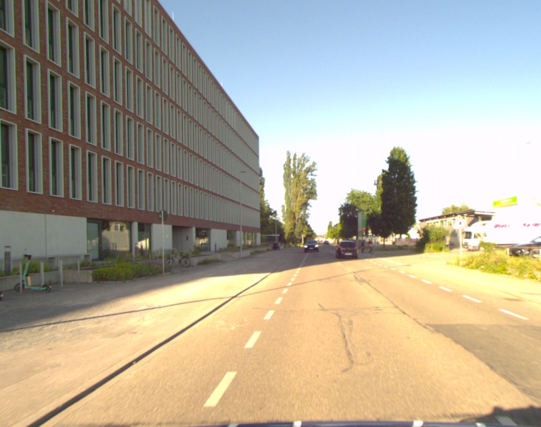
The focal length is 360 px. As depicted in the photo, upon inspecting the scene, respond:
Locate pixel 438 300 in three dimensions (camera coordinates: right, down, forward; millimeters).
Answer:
(5149, 2639, 10326)

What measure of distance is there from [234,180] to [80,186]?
3134 cm

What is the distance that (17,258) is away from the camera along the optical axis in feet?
55.0

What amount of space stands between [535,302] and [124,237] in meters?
23.6

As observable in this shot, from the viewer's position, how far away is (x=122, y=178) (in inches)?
984

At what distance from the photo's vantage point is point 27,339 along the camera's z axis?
683 cm

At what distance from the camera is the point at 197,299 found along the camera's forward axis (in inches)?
434

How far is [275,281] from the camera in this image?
53.1 feet

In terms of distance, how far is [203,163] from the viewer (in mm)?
39808

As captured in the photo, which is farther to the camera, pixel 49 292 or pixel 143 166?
pixel 143 166

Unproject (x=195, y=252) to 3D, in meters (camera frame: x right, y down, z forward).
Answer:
(-6.06, 3.35, 30.26)

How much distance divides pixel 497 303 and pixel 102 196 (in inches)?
846

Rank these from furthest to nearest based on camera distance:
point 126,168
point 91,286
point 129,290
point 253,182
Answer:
point 253,182 > point 126,168 > point 91,286 > point 129,290

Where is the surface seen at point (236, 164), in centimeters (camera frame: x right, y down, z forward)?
(-461, -686, 5298)

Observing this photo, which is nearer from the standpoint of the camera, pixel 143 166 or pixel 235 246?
pixel 143 166

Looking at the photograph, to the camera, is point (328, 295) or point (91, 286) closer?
point (328, 295)

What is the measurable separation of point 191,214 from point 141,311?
89.2 ft

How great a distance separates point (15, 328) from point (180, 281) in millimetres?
8454

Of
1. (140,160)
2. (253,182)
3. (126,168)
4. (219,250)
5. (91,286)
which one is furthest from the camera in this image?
(253,182)

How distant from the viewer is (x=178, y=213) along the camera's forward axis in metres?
33.1

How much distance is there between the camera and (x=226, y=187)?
156 feet

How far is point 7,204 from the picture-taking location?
652 inches

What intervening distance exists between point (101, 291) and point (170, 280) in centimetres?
374
